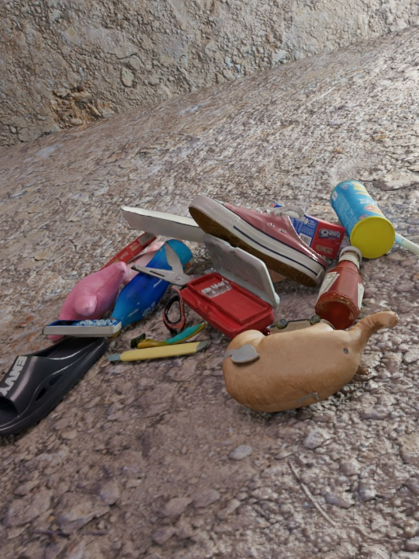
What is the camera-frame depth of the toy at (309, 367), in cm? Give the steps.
Edges: (227, 347), (398, 322)
Actual span parallel to the image plane ≈ 21.4 cm
Apparent span = √((398 − 227)² + (347 − 322)²) = 173 px
Focal length ≈ 710 px
Distance from the camera = focal length × actual span ÷ apparent span = 710 × 21.4 ÷ 173 = 87.8 cm
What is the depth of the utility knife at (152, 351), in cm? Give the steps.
Edges: (108, 358), (207, 346)
Actual span parallel to the image plane ≈ 15.5 cm
Apparent span = √((207 − 108)² + (358 − 346)²) = 100 px
Distance from the camera = focal length × actual span ÷ apparent span = 710 × 15.5 ÷ 100 = 110.0 cm
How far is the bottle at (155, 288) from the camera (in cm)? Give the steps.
Edges: (187, 246), (118, 320)
Actual span parallel to the image plane ≈ 17.9 cm
Apparent span = √((187 − 118)² + (320 − 246)²) = 101 px
Distance from the camera = focal length × actual span ÷ apparent span = 710 × 17.9 ÷ 101 = 125.8 cm
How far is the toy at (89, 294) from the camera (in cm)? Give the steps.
Edges: (123, 262), (73, 319)
Actual span parallel to the image plane ≈ 13.8 cm
Apparent span = √((123 − 73)² + (319 − 262)²) = 76 px
Distance from the camera = focal length × actual span ÷ apparent span = 710 × 13.8 ÷ 76 = 128.9 cm
